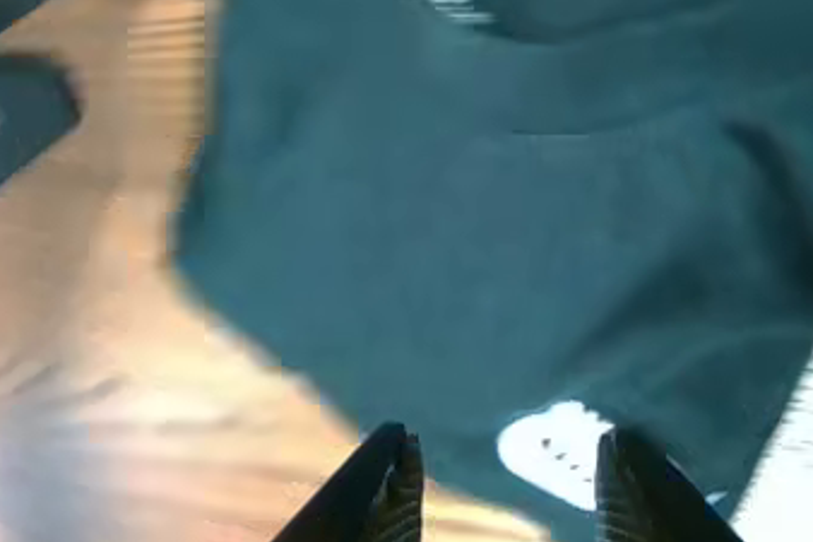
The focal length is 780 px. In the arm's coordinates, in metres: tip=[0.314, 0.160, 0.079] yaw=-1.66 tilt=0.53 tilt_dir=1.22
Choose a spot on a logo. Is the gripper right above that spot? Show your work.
Logo: at (549, 449)
Going straight down, the gripper lands at: (700, 250)
Gap right in the image ~ -0.033 m
Gap up in the image ~ -0.059 m
Image right, in the arm's axes = (cos(yaw), sin(yaw)) = (cos(-1.66), sin(-1.66)) = (-0.089, -0.996)
Image up, in the arm's axes = (-sin(yaw), cos(yaw)) = (0.996, -0.089)
Move = gap right * image right + gap up * image up = -0.033 * (-0.089, -0.996) + (-0.059) * (0.996, -0.089) = (-0.056, 0.038) m
New position = tip + move = (0.314, 0.160) + (-0.056, 0.038) = (0.258, 0.198) m
Distance to move = sqrt((-0.056)**2 + 0.038**2) = 0.068 m
Lined up (within 0.02 m)? 0.068 >= 0.02, so no
